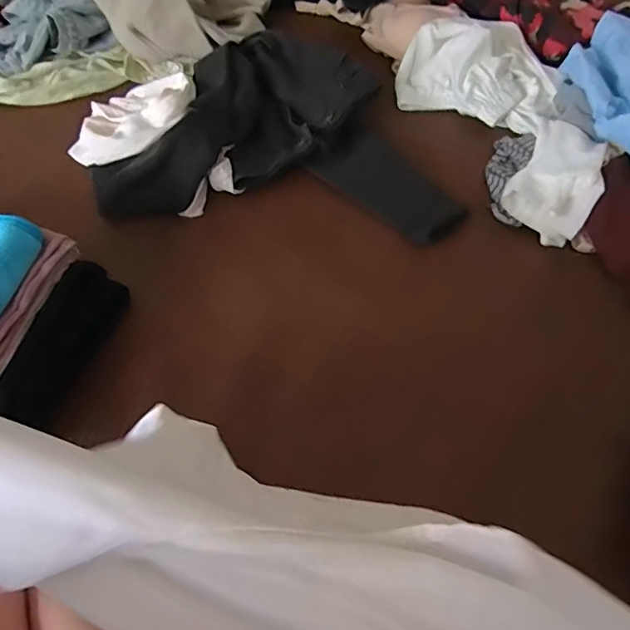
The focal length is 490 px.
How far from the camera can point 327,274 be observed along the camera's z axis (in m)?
0.749

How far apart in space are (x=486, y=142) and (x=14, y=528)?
2.775 feet

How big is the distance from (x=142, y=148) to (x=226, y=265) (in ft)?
0.778

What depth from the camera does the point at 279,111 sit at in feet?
2.699

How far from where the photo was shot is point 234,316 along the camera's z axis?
712 millimetres

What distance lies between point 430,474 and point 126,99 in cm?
79.6

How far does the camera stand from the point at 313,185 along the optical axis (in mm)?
770

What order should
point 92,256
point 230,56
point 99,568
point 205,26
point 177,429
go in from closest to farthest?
point 99,568 → point 177,429 → point 92,256 → point 230,56 → point 205,26

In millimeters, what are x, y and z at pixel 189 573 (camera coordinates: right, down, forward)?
(-72, 149, 280)

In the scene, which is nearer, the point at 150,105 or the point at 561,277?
the point at 561,277

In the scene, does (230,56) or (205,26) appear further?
(205,26)

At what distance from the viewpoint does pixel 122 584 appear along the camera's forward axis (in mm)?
287

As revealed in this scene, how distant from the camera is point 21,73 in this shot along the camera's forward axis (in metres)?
0.939

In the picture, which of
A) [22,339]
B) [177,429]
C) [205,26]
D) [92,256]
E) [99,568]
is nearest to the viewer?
[99,568]

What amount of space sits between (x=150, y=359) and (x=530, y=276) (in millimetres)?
560

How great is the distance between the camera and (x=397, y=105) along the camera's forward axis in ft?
2.924

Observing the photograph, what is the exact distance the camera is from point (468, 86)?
864 millimetres

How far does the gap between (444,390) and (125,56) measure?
0.875 meters

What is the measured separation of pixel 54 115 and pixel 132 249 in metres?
0.397

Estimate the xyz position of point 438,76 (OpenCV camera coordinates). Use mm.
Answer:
(232, -450, 918)

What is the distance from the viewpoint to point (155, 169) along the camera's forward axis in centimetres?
72.3

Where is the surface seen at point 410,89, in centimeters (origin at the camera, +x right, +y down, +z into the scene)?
(18.4, -43.3, 93.5)
